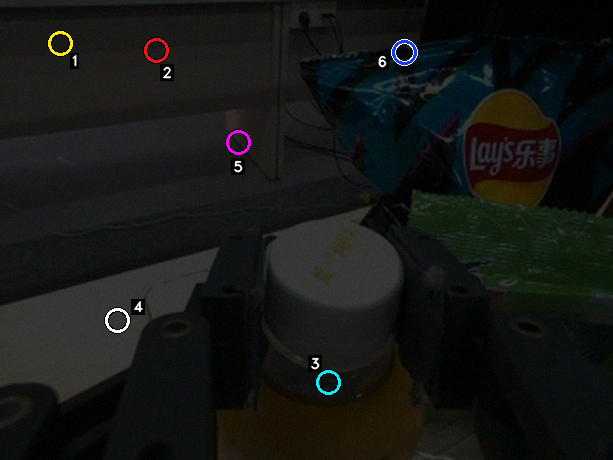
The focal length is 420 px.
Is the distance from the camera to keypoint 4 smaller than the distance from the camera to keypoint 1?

Yes.

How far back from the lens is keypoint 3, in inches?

3.4

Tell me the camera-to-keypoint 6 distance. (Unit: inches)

7.4

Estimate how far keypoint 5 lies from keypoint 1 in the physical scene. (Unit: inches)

37.4

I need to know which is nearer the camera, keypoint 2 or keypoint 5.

keypoint 2

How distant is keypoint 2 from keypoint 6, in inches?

49.8

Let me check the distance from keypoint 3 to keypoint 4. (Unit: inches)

10.0

